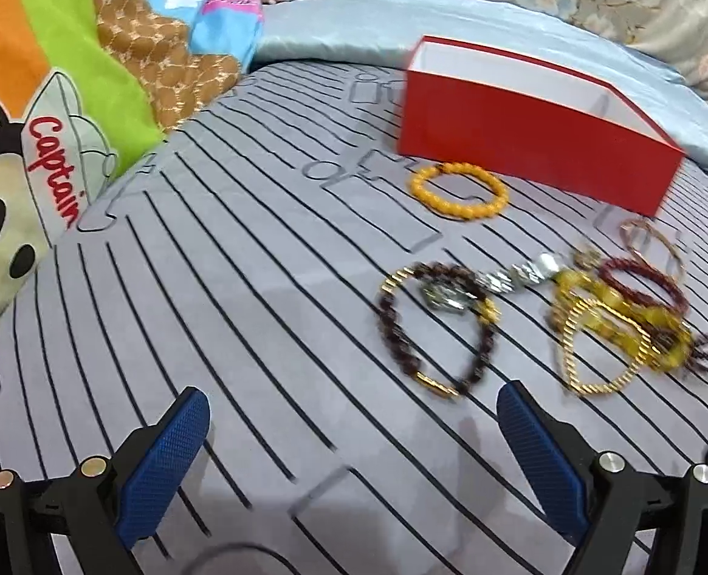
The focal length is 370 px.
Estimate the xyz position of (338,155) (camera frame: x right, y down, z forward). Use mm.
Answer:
(-11, -95, 259)

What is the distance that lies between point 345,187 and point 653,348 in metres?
0.21

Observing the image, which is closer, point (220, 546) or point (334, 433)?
point (220, 546)

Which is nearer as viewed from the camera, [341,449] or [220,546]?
[220,546]

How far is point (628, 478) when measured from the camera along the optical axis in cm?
5.8

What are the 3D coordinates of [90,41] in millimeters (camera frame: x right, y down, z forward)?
(-242, -225, 221)

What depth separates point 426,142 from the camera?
250 millimetres

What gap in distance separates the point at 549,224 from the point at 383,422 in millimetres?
169

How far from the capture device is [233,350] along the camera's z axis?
0.15 meters

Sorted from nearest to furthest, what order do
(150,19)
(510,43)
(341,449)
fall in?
(341,449) → (150,19) → (510,43)

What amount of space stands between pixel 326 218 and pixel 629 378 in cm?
18.5

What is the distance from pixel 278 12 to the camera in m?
0.58

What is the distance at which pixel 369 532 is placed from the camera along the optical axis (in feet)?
0.35

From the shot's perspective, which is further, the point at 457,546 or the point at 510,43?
the point at 510,43

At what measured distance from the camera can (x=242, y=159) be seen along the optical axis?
0.818ft

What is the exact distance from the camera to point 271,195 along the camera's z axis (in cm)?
22.2

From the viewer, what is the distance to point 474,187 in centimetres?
23.9

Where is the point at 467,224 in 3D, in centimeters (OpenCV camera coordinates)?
(6.7, -3.7, 21.2)

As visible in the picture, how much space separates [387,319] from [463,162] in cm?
15.7

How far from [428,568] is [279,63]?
529 mm

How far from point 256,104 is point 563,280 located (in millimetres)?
306

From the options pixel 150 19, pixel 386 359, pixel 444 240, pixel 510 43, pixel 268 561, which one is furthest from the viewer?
pixel 510 43

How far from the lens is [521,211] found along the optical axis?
22.3 centimetres
